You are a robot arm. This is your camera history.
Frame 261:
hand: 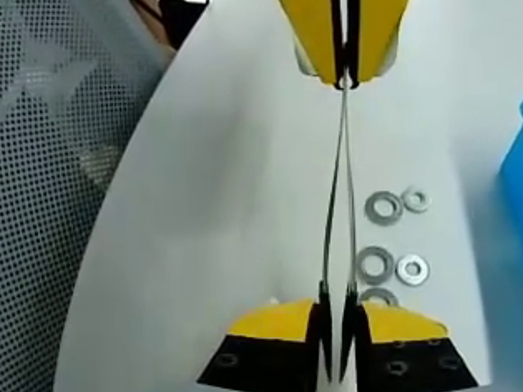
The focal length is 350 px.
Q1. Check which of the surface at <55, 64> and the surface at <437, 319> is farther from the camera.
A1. the surface at <55, 64>

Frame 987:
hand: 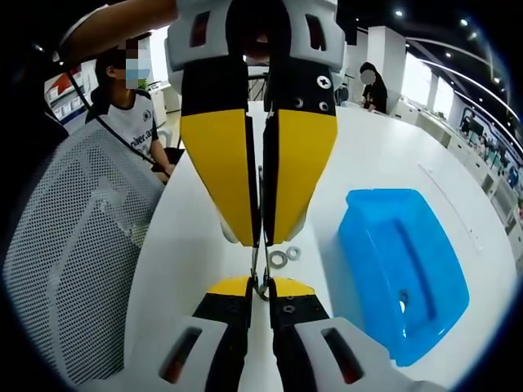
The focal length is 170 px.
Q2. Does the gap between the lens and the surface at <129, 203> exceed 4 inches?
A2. yes

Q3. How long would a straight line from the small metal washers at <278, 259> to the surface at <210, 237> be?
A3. 2.9 inches

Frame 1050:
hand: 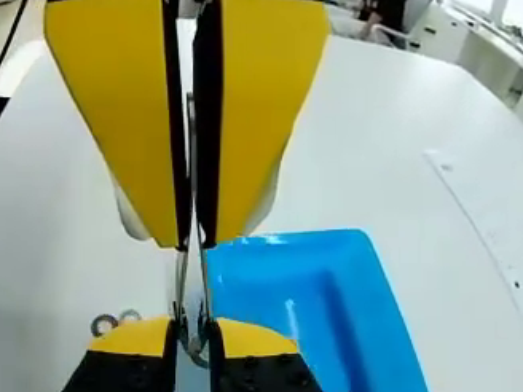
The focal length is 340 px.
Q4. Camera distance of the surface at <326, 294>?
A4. 10.2 inches

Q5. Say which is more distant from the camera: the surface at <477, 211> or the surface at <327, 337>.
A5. the surface at <477, 211>

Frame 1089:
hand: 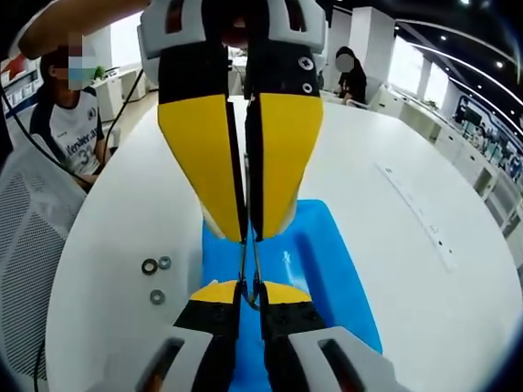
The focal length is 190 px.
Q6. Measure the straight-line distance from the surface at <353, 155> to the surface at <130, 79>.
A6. 165.9 inches

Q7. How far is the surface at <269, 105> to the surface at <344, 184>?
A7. 11.4 inches

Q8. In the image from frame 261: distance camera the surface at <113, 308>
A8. 6.1 inches

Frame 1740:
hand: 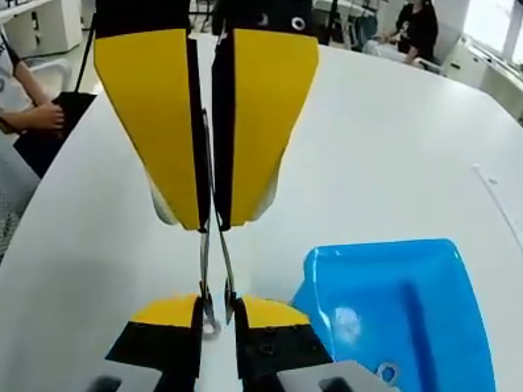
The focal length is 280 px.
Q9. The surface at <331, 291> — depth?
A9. 7.2 inches

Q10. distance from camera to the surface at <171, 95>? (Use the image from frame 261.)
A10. 9.3 inches

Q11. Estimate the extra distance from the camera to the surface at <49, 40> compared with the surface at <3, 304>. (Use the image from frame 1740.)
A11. 79.5 inches

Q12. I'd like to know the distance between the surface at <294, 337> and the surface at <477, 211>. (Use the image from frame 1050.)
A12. 12.8 inches

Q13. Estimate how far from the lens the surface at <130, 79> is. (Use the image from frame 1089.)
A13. 103.6 inches

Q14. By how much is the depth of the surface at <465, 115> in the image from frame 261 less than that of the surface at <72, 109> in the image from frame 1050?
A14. 6.0 inches

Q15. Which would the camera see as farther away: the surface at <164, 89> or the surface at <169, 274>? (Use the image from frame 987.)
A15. the surface at <164, 89>

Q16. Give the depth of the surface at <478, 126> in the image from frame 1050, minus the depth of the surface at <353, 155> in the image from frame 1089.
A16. 8.4 inches

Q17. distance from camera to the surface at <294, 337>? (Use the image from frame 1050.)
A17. 9.0 inches

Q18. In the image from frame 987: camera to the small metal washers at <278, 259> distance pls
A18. 6.3 inches

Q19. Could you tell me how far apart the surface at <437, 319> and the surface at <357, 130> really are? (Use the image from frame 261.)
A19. 4.7 inches

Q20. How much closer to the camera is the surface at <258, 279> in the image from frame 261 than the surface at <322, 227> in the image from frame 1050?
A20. 6.1 inches

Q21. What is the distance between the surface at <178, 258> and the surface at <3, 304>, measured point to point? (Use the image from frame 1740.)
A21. 5.7 inches

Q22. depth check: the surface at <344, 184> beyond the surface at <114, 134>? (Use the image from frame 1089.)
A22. no

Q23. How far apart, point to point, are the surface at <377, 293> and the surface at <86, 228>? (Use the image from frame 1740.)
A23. 9.1 inches

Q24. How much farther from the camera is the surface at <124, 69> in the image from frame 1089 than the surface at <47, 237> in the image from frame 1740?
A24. 102.8 inches

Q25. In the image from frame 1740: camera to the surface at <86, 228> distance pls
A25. 7.4 inches

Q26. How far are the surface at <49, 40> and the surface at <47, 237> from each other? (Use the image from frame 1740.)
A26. 138.3 inches

